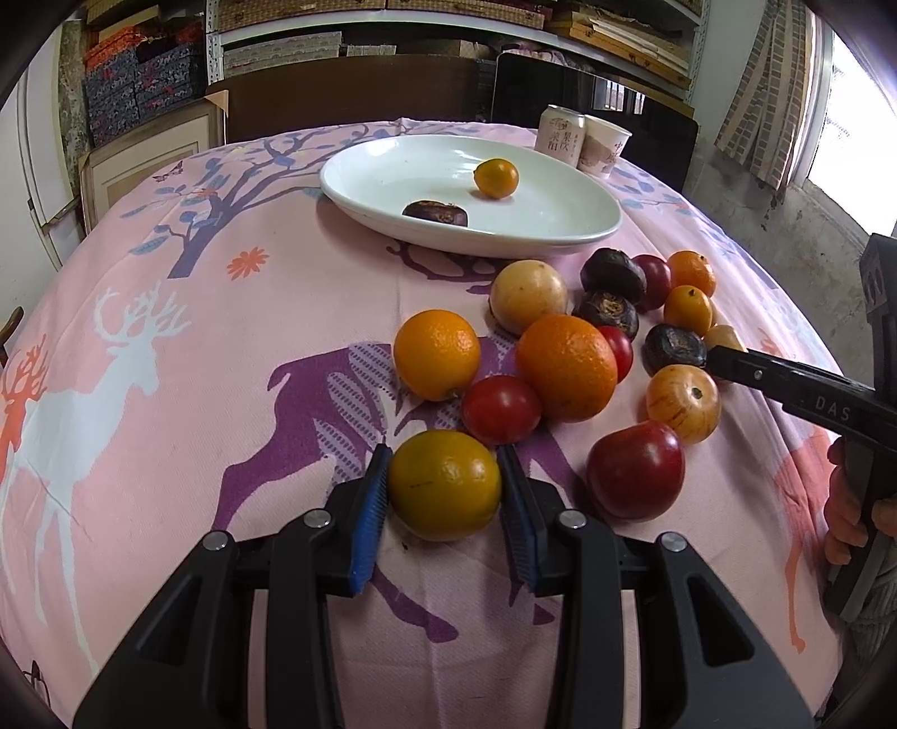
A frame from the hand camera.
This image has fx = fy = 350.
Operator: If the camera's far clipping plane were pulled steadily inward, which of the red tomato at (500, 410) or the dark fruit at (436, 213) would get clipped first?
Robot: The dark fruit
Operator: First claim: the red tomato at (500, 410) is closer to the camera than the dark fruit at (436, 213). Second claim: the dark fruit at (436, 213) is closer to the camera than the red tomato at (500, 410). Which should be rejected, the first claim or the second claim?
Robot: The second claim
